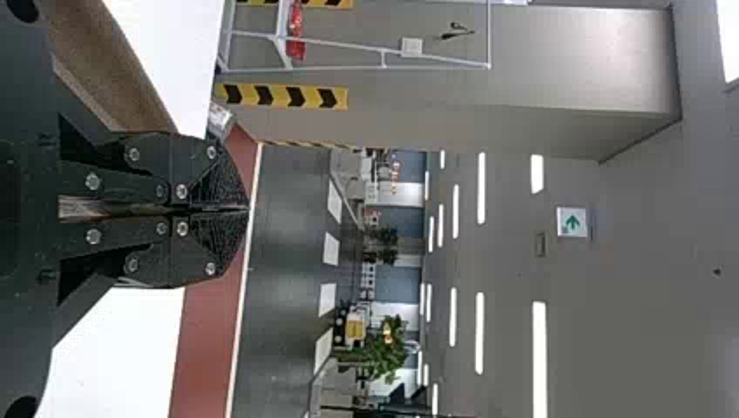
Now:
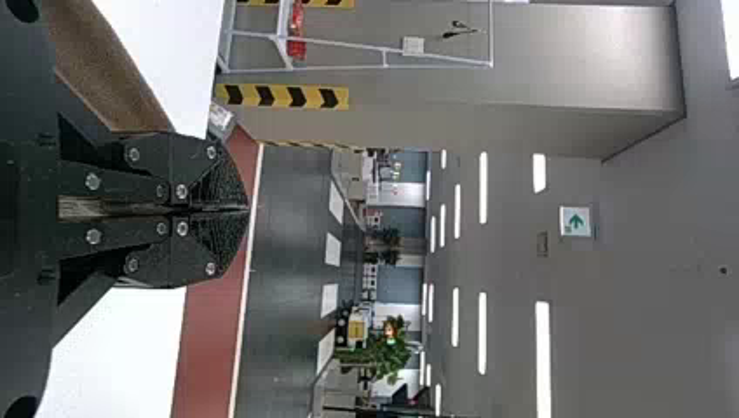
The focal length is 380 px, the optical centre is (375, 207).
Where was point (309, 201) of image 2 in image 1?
[307, 200]
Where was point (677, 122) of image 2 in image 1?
[673, 124]
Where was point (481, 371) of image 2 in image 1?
[478, 371]
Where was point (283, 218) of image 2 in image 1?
[282, 218]
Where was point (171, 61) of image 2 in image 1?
[171, 63]
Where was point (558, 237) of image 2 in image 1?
[555, 238]
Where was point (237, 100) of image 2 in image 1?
[236, 99]
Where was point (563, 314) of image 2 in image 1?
[559, 314]
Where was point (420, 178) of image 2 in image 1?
[419, 178]
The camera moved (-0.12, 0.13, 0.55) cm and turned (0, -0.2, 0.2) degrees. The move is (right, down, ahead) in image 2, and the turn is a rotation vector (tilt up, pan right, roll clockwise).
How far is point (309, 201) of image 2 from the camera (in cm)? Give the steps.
Same point in image 1: (307, 200)
Lens distortion: small
Corrected for the turn = (307, 200) rotated by (0, 0.2, -0.2) degrees = (308, 200)
Parallax in x = 308 − 309 = -1 px, too small to triangulate
Depth ≈ 518.9 cm
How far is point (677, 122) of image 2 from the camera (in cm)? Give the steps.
Same point in image 1: (673, 124)
Lens distortion: small
Corrected for the turn = (673, 124) rotated by (0, 0.2, -0.2) degrees = (675, 123)
Parallax in x = 675 − 677 = -2 px, too small to triangulate
Depth ≈ 215.5 cm
